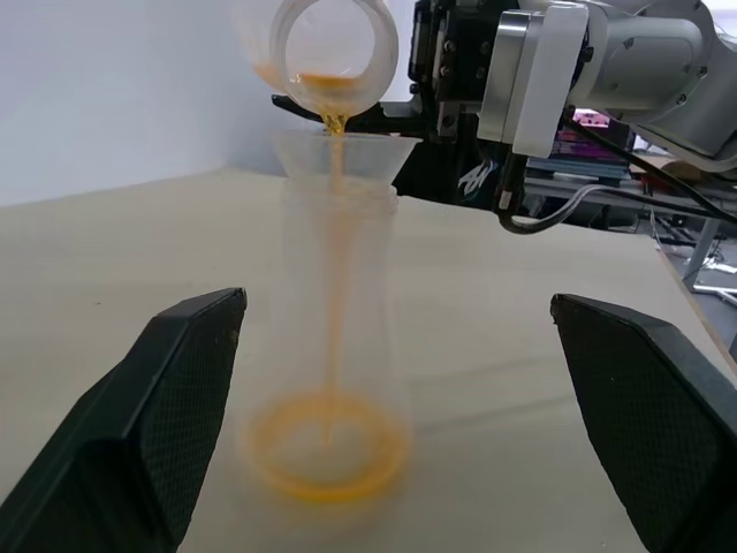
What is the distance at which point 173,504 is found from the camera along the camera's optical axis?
0.216 ft

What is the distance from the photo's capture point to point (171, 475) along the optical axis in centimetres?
6.5

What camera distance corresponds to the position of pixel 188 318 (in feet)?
0.244

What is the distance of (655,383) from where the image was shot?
0.067 meters

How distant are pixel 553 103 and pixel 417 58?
0.253 ft

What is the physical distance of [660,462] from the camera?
66mm

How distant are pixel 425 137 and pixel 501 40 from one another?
0.069m

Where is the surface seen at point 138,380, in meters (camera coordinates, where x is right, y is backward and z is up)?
(-0.031, -0.062, -0.014)

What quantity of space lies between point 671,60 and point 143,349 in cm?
25.3

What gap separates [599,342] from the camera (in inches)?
3.26

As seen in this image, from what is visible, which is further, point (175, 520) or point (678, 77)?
point (678, 77)

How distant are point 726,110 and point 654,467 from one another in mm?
234

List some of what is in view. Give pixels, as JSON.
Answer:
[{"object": "orange liquid", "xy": [336, 242]}, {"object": "bottle", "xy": [343, 347]}, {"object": "funnel", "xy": [339, 154]}]

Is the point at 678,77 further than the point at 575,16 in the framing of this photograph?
Yes

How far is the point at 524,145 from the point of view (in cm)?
17.2

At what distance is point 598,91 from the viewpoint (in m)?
0.209

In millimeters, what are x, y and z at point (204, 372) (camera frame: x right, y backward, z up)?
(-28, -77, -16)

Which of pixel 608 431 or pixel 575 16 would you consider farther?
pixel 575 16
